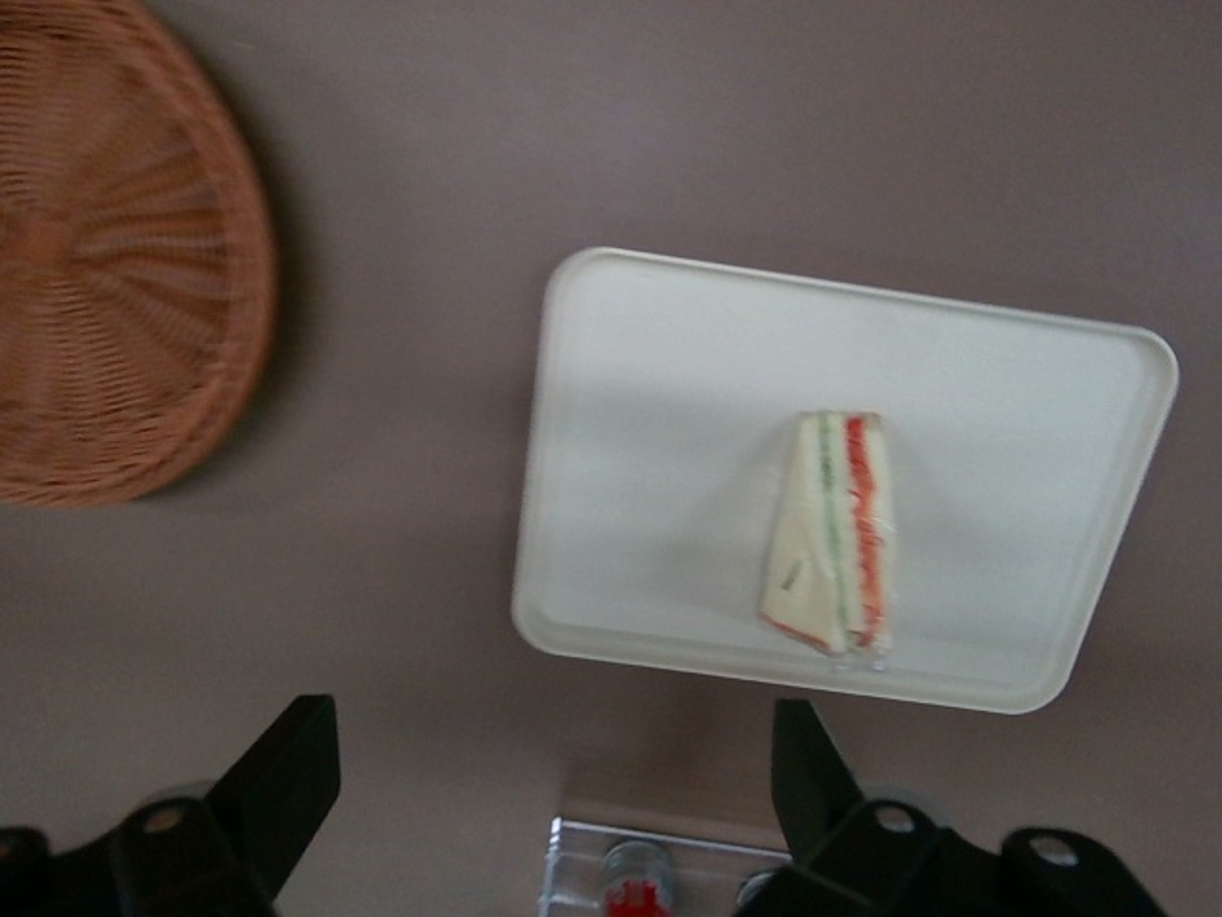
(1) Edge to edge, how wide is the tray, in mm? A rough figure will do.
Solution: The tray has a width of 268 millimetres.
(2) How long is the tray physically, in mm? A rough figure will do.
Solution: The estimated length of the tray is 383 millimetres.
